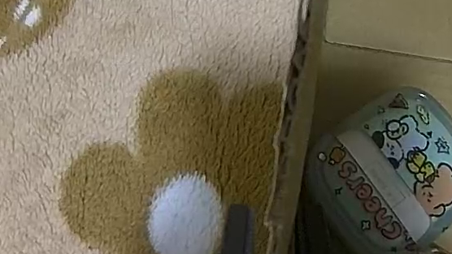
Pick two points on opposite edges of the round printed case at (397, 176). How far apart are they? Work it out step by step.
Real size ≈ 5.0 cm
Edge pixels: (353, 115), (439, 235)
Apparent size = √((439 - 353)² + (235 - 115)²) = 148 px
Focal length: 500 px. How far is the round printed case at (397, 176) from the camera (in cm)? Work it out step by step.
Distance from the camera = focal length × real size / apparent size = 500 × 5.0 / 148 = 16.9 cm
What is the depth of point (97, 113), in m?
0.207
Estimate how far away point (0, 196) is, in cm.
19.5
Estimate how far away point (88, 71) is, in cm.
21.5
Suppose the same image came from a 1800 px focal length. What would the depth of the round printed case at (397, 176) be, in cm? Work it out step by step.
Distance from the camera = focal length × real size / apparent size = 1800 × 5.0 / 148 = 60.8 cm
